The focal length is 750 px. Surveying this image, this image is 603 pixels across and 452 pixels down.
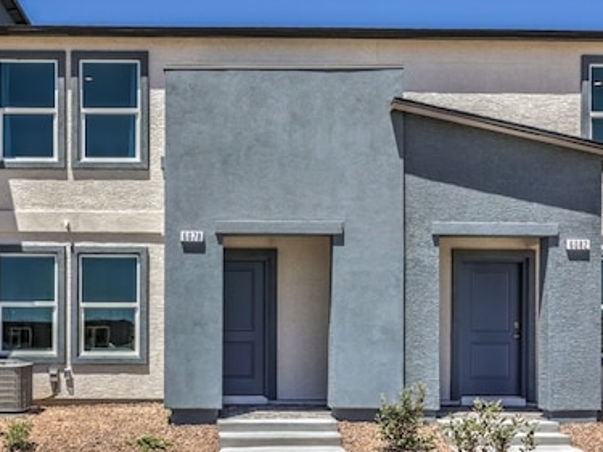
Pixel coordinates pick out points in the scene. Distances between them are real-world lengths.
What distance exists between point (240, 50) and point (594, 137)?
6294 millimetres

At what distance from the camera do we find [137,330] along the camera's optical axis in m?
12.2

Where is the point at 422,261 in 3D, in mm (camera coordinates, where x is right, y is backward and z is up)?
(1749, -11234, -515)

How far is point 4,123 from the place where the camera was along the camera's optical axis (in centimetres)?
1233

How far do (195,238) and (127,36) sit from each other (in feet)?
13.3

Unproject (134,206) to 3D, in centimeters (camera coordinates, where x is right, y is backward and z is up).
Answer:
(-284, -1243, 32)

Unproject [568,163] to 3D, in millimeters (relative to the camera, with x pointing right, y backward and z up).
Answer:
(3960, -11632, 946)

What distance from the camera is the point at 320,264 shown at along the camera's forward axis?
1210 cm

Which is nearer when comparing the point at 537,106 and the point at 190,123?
the point at 190,123

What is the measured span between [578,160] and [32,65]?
8.92m

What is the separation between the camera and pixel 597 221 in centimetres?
1169

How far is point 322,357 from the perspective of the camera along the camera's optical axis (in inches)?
476

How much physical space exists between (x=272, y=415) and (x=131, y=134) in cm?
526

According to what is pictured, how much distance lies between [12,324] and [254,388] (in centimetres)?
420

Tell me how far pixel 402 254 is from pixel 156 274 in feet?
13.5

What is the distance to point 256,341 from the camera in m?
11.9

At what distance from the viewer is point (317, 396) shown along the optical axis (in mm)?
11994

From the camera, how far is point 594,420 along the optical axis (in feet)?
38.3

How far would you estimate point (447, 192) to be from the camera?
1137 centimetres
